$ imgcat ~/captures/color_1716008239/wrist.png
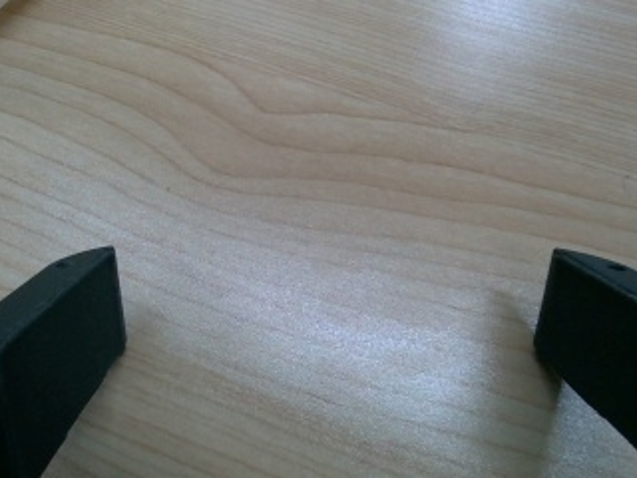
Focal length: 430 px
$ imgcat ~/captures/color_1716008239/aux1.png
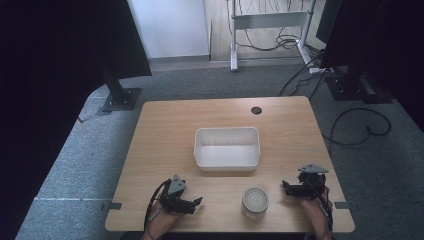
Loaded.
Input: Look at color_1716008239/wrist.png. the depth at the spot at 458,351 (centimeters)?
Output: 10.2cm
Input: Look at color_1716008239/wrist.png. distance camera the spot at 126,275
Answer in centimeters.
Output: 10.4cm
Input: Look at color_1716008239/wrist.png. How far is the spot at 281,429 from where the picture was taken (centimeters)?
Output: 9.2cm
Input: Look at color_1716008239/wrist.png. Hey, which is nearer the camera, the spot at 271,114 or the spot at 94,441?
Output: the spot at 94,441
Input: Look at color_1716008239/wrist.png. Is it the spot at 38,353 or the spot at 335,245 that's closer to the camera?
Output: the spot at 38,353
